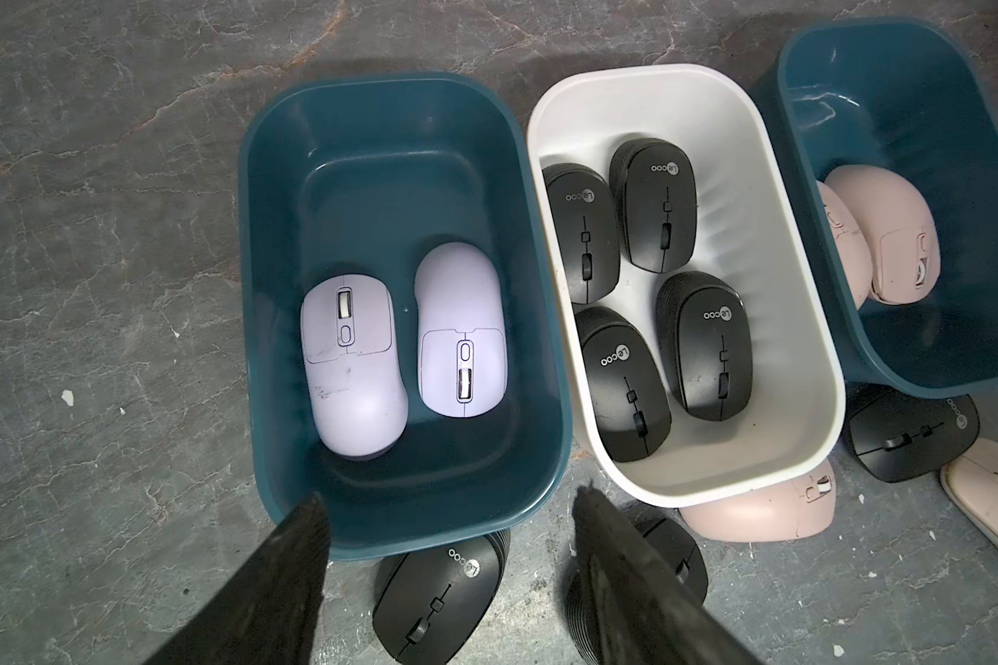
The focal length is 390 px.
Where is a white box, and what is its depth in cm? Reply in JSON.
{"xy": [683, 104], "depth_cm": 28.3}
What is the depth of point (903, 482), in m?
0.29
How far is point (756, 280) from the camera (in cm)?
27.4
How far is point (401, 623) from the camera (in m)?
0.23
